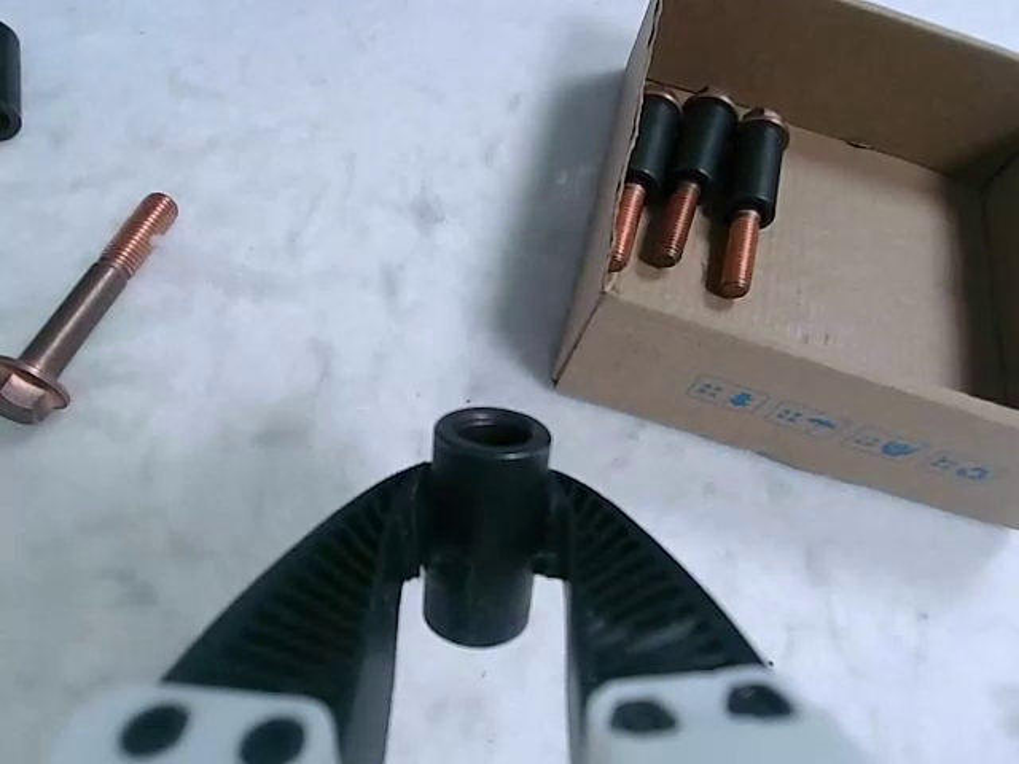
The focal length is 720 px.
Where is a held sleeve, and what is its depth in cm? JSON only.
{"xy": [483, 559], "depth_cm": 11.9}
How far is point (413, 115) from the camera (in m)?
0.25
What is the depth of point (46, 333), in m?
0.18
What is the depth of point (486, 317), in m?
0.22
